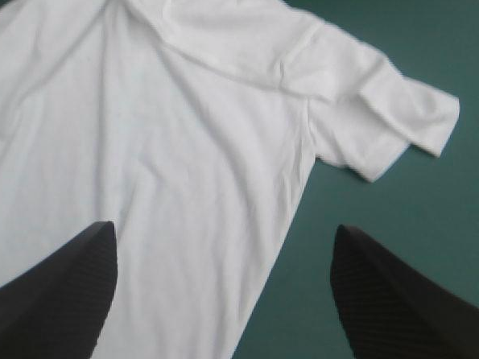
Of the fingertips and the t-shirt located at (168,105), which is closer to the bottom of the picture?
the fingertips
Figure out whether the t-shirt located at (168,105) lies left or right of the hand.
left
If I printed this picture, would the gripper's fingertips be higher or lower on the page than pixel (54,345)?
higher
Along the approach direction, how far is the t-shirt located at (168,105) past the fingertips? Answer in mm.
259 mm
